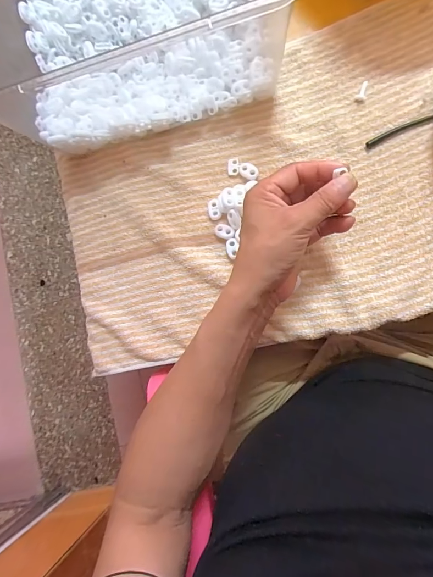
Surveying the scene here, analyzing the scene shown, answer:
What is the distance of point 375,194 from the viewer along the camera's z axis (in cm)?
34.4

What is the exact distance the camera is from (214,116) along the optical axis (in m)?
0.387

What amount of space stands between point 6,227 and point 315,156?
0.975 metres

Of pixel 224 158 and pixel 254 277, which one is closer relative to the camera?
pixel 254 277

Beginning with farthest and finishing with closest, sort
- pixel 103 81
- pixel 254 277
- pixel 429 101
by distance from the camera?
pixel 103 81 → pixel 429 101 → pixel 254 277

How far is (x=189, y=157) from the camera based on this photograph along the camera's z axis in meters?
0.386

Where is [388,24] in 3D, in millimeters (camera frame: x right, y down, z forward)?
(181, -278, 356)

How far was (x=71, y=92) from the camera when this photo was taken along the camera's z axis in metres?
0.390

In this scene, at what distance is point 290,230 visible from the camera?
26.3cm

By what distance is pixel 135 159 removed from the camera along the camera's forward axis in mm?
403

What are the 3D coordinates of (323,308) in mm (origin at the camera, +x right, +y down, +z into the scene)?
(110, 20, 344)

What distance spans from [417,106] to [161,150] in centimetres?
27.5

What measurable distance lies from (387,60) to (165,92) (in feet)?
0.783

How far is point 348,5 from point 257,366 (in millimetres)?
428

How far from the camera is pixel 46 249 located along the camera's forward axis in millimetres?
995

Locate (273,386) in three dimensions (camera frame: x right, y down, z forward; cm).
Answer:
(6.8, 11.7, 40.4)

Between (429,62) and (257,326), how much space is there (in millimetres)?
323

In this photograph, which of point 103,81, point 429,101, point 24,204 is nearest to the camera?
point 429,101

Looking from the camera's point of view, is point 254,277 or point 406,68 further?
point 406,68

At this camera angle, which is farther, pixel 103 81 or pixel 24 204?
pixel 24 204

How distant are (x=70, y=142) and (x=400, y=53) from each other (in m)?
0.361

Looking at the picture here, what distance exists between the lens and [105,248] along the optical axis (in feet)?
1.305

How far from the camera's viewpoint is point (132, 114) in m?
0.367
